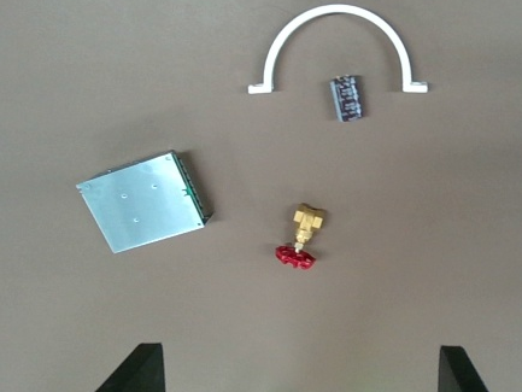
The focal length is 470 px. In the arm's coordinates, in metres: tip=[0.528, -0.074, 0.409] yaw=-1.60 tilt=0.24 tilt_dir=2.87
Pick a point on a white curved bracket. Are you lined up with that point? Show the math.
White curved bracket: pixel (411, 86)
Where the gripper would land: (341, 136)
Error right in the image ≈ 0.078 m
Error up in the image ≈ 0.060 m
Image right, in the arm's axes = (cos(yaw), sin(yaw)) = (cos(-1.60), sin(-1.60)) = (-0.029, -1.000)
Image up, in the arm's axes = (-sin(yaw), cos(yaw)) = (1.000, -0.029)
Move = error right × image right + error up × image up = 0.078 × (-0.029, -1.000) + 0.060 × (1.000, -0.029) = (0.058, -0.080) m
Target = tip + move = (0.528, -0.074) + (0.058, -0.080) = (0.586, -0.154) m
Length of the move = √(0.058² + (-0.080)²) = 0.099 m
Lined up (within 0.02 m)? 0.099 ≥ 0.02, so no
